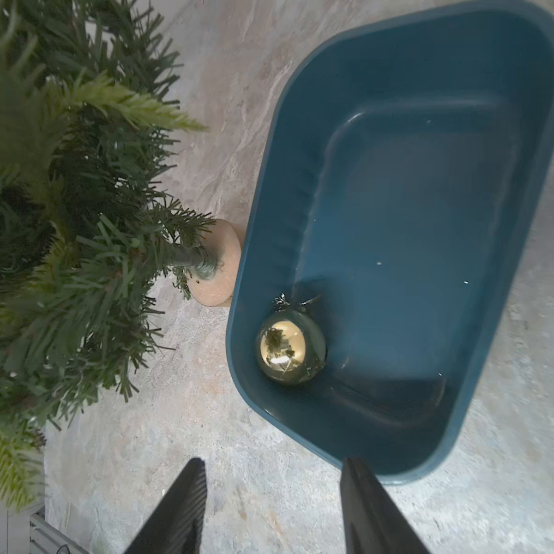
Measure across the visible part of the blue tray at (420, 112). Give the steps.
True size ≈ 16.7 cm
Edge pixels: (258, 179), (518, 261)
Apparent size = √((518 − 258)² + (261 − 179)²) = 273 px
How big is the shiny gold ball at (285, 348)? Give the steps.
True size ≈ 5.4 cm
Edge pixels: (257, 358), (322, 336)
Apparent size = √((322 − 257)² + (358 − 336)²) = 69 px
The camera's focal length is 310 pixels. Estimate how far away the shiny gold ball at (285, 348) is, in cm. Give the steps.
Distance from the camera = focal length × true size / apparent size = 310 × 5.4 / 69 = 24.3 cm
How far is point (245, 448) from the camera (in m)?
0.324
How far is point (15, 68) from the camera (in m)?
0.094
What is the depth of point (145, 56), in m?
0.132
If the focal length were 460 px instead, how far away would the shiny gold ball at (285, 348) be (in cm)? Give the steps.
Distance from the camera = focal length × true size / apparent size = 460 × 5.4 / 69 = 36.0 cm
